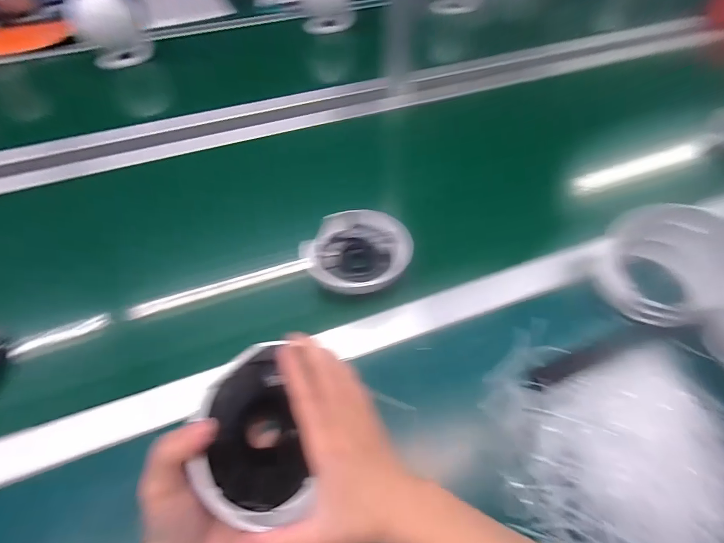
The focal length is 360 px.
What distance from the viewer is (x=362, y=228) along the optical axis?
18.57 inches

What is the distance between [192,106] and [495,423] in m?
1.03

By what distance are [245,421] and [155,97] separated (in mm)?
928

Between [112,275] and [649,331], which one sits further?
[112,275]

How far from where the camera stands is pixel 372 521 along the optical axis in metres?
0.23

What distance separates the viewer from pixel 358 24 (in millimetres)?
951

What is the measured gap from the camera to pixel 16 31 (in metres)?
0.99

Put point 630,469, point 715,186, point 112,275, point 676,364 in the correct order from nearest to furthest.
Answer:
point 630,469 → point 676,364 → point 715,186 → point 112,275

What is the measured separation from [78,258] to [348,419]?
138.2cm

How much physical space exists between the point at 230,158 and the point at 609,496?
107.3 cm

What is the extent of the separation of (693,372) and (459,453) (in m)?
0.26

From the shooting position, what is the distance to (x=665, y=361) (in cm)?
37.3

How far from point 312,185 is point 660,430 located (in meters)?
1.04

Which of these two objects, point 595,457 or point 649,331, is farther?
point 649,331

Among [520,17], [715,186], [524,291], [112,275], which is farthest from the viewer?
[112,275]

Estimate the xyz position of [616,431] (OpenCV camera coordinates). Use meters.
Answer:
(0.229, 0.144, 0.328)

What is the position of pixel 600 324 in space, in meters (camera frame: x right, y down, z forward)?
(0.259, 0.057, 0.394)

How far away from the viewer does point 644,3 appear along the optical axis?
3.907 ft

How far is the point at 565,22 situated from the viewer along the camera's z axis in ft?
4.00

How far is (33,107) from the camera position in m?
1.14

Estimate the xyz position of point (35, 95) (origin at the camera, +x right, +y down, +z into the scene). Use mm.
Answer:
(-1019, -548, 1133)

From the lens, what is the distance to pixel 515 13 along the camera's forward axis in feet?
3.81

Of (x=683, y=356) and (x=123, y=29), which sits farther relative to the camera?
(x=123, y=29)
